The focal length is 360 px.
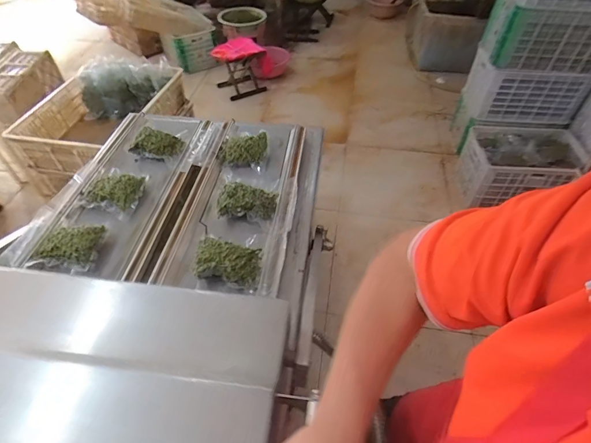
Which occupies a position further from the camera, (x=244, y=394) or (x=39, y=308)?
(x=39, y=308)

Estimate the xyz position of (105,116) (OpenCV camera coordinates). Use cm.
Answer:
(-86.3, -47.7, 162.3)

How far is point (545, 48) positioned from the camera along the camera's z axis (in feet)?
5.539

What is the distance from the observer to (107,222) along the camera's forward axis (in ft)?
2.616

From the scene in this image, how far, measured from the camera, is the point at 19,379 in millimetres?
442

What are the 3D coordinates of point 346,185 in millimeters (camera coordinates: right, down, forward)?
(282, -201, 1987)

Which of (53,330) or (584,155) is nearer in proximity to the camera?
(53,330)

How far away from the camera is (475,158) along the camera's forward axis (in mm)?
1772

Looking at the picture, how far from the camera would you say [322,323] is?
1.484m

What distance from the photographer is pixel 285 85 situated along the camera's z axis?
271.9cm

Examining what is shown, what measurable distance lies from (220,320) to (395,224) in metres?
1.515

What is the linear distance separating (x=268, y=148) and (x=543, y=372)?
31.42 inches

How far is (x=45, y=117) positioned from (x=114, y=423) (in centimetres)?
144.9

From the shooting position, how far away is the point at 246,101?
102.26 inches

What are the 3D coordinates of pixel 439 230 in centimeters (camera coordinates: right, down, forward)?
(14.0, 0.9, 34.6)

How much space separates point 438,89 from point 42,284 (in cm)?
267.2

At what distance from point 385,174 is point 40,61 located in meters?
1.871

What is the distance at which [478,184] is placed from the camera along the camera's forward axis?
5.821ft

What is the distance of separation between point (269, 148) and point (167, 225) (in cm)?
32.4

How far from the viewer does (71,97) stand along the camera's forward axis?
152.9cm

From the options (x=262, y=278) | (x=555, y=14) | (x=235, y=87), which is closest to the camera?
(x=262, y=278)

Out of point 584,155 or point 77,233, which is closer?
point 77,233

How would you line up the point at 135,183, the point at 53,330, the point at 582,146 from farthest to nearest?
the point at 582,146 > the point at 135,183 > the point at 53,330
